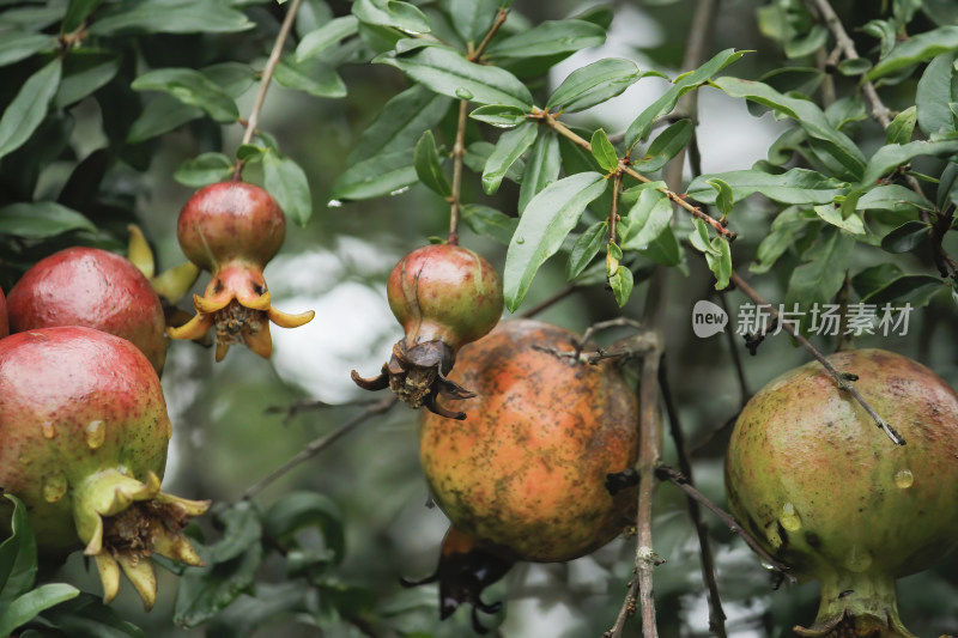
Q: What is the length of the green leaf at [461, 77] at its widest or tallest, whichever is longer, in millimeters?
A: Around 49 millimeters long.
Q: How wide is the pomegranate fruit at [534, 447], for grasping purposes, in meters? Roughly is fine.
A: Around 0.08 meters, I'd say.
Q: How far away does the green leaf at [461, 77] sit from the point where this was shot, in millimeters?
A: About 461 millimeters from the camera.
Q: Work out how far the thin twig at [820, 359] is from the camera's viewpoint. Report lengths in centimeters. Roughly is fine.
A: It's roughly 44 centimeters from the lens.
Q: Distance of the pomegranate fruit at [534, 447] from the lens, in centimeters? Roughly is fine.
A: 46 centimeters or so.
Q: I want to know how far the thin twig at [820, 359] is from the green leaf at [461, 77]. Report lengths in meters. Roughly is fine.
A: Around 0.14 meters, point to point.
